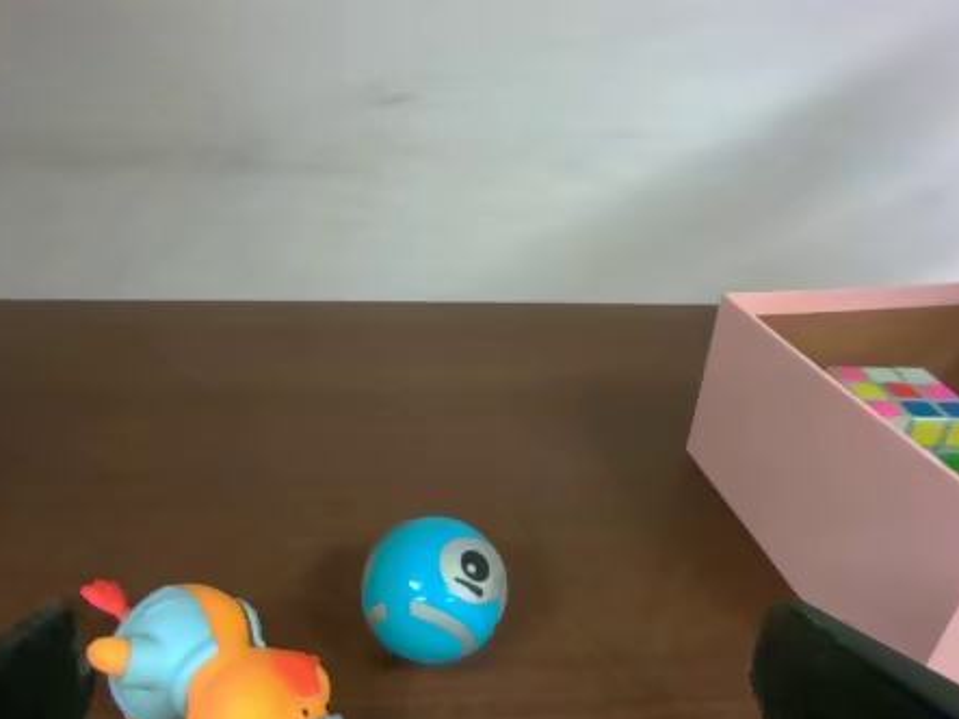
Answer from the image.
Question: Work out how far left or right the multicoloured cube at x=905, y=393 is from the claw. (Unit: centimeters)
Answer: About 25.5 centimeters to the right.

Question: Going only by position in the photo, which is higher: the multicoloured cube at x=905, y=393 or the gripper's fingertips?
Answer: The multicoloured cube at x=905, y=393 is higher in the photo.

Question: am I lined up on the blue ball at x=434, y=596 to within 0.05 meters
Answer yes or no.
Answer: No.

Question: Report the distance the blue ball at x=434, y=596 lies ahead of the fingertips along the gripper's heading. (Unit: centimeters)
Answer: Around 12.9 centimeters to go.

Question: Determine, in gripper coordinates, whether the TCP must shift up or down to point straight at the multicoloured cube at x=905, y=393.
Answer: Shift down.

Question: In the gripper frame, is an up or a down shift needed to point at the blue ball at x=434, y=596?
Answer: It's down in the gripper's frame.

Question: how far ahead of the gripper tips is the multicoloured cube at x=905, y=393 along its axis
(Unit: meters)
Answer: About 0.263 meters along the axis.

